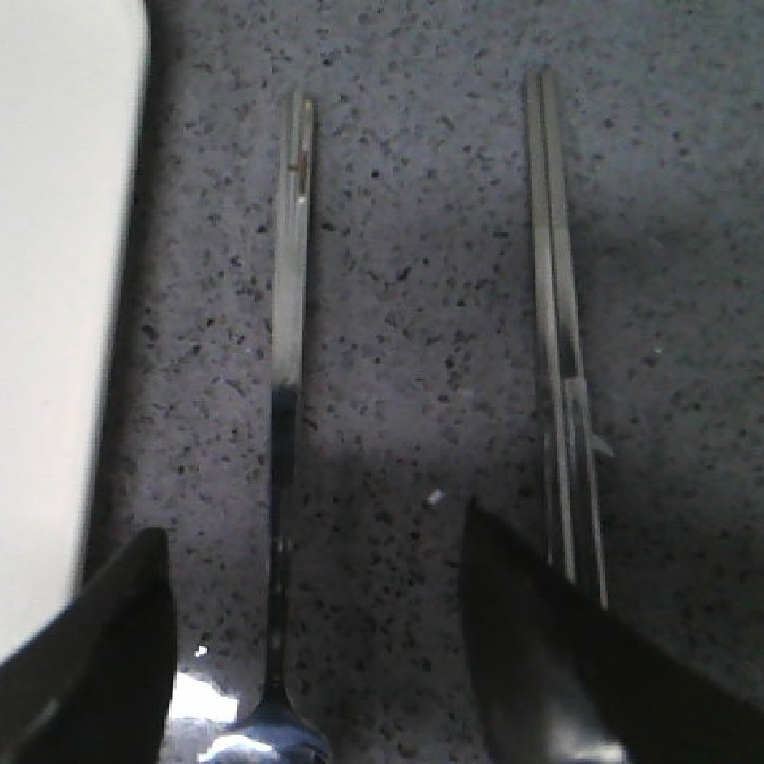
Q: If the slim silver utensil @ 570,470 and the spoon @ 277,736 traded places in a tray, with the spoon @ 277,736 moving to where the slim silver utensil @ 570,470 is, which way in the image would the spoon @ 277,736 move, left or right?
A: right
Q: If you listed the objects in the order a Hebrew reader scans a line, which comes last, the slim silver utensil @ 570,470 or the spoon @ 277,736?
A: the spoon
